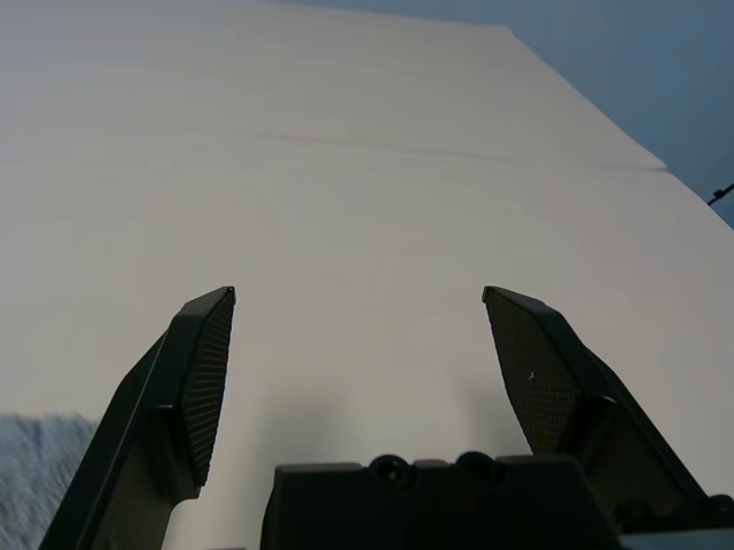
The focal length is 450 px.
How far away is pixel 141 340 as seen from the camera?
19.7cm
